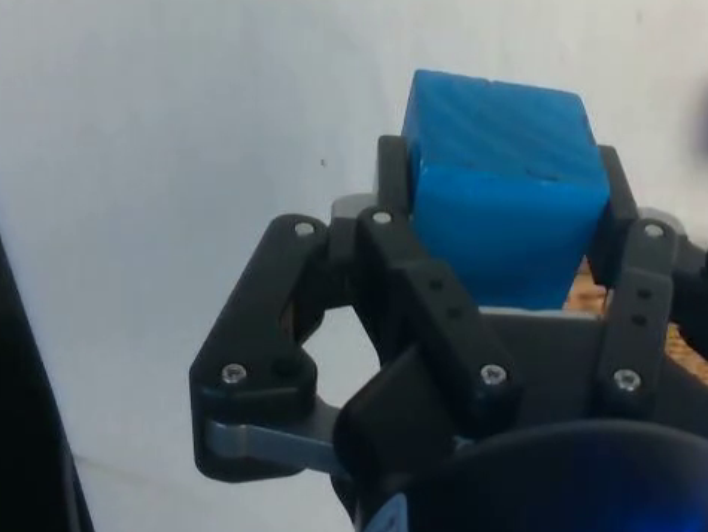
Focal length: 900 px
> How much more distant than point (614, 23) is point (58, 394)? (Unit: m) Roughly is fine.
0.17m.
> the depth at point (309, 473)? (Unit: m) Roughly is fine.
0.63m.
> What's nearer the camera in this picture, point (683, 79) or point (157, 356)?
Point (683, 79).
> what is distance of point (40, 224) to the camera
(Unit: m) Roughly is fine.
0.51m.
> Could you estimate how far point (9, 164) is from the camera? (Unit: m) Roughly is fine.
0.49m.
